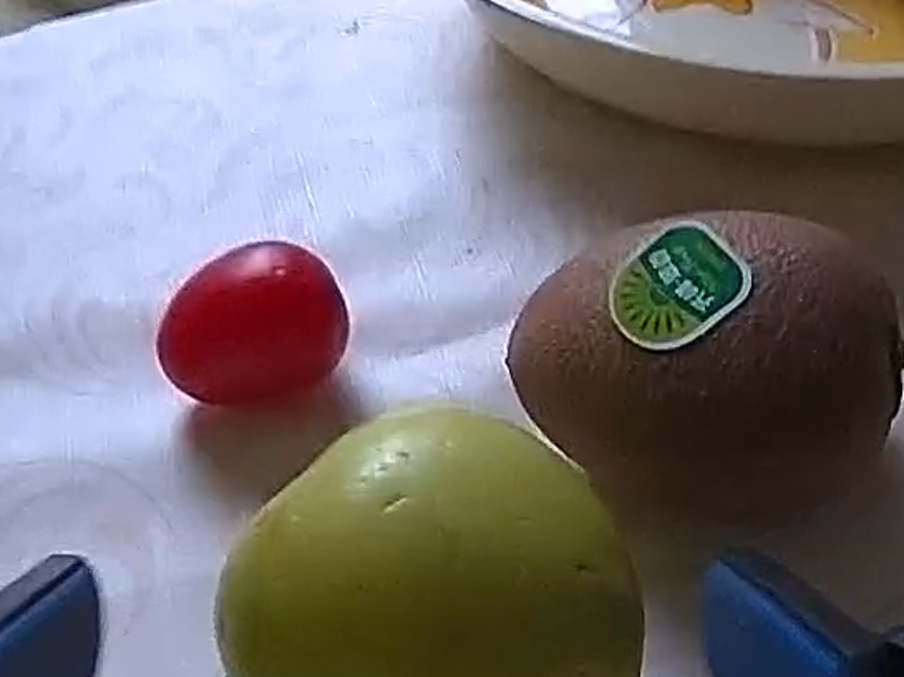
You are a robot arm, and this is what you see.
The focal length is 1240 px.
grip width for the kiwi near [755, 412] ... 6.1 cm
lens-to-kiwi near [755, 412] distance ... 17.1 cm
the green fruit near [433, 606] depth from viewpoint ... 13.2 cm
